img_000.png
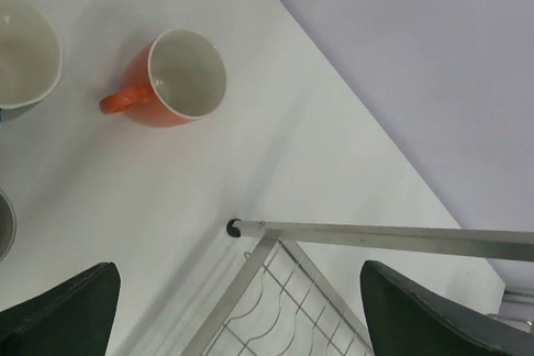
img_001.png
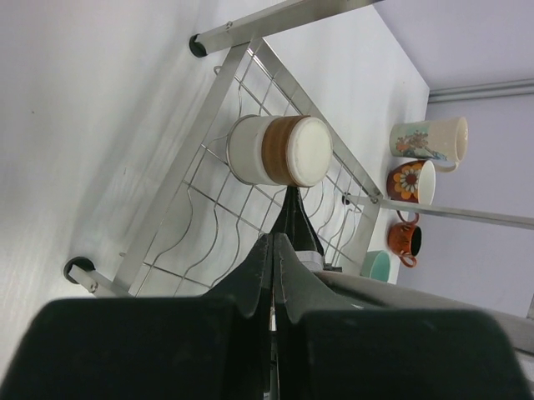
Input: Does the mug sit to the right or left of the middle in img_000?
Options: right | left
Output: left
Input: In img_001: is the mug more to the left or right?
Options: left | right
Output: right
